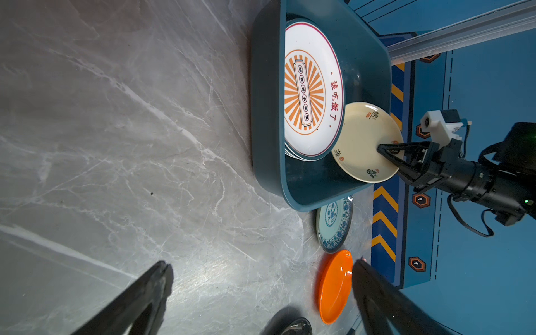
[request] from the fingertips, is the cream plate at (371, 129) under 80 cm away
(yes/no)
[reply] yes
